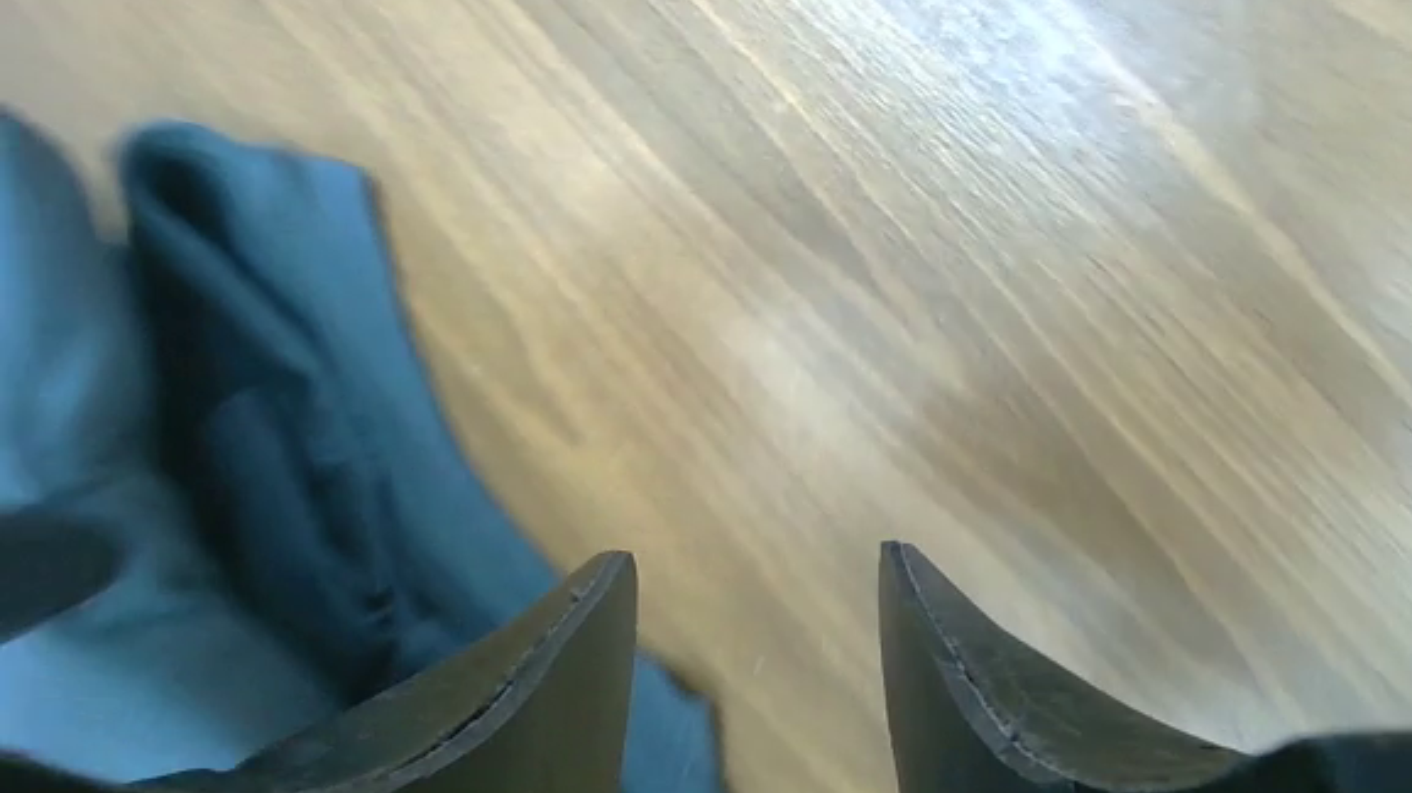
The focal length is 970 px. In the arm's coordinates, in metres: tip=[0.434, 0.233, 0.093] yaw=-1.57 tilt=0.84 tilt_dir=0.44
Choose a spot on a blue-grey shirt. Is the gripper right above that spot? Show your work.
Blue-grey shirt: pixel (270, 414)
Going straight down, the gripper lands at: (886, 499)
Error right in the picture ≈ -0.172 m
Error up in the picture ≈ 0.013 m
Picture right, in the arm's axes = (cos(yaw), sin(yaw)) = (cos(-1.57), sin(-1.57)) = (0.001, -1.000)
Picture up, in the arm's axes = (-sin(yaw), cos(yaw)) = (1.000, 0.001)
Move = error right · picture right + error up · picture up = -0.172 · (0.001, -1.000) + 0.013 · (1.000, 0.001) = (0.013, 0.172) m
Goal = tip + move = (0.434, 0.233) + (0.013, 0.172) = (0.447, 0.405) m
Length of the move = √(0.013² + 0.172²) = 0.172 m
Lined up (within 0.02 m)? 0.172 ≥ 0.02, so no
